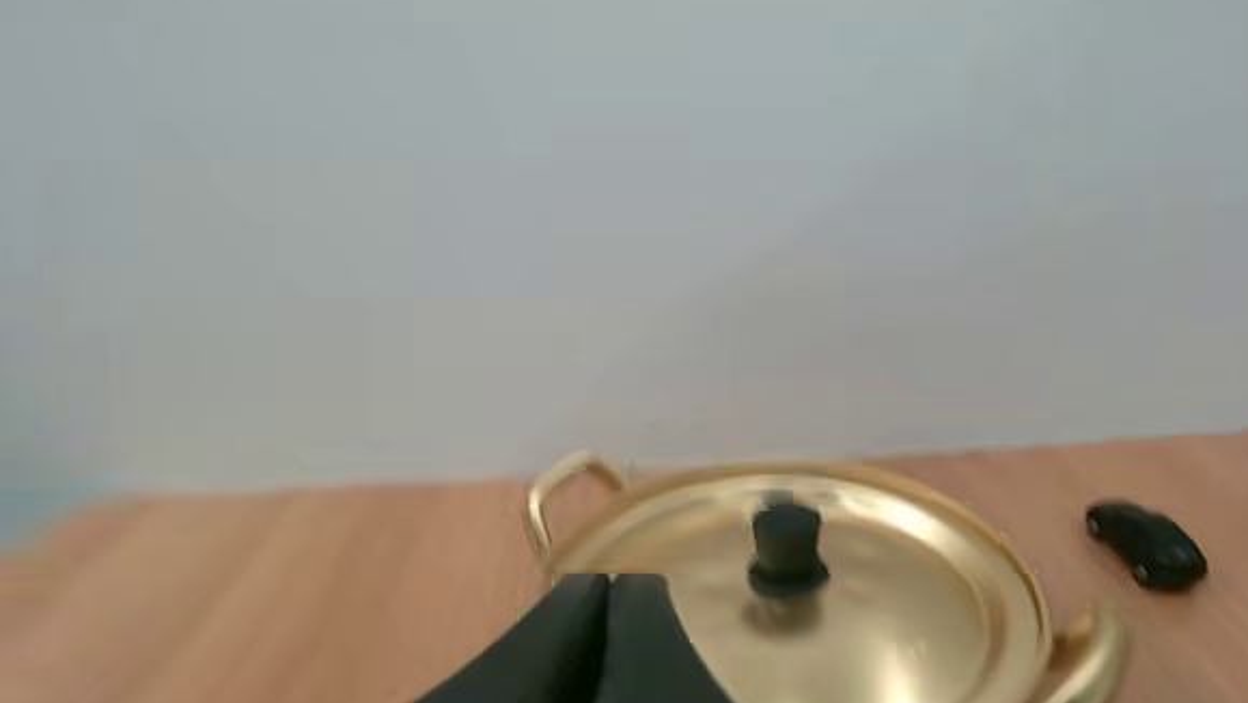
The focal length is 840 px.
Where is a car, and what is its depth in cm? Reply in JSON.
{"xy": [1147, 542], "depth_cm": 39.7}
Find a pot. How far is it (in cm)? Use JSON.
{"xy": [863, 628], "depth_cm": 26.5}
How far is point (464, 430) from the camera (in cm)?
50.1
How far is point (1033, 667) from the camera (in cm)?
24.6
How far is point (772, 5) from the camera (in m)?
0.413
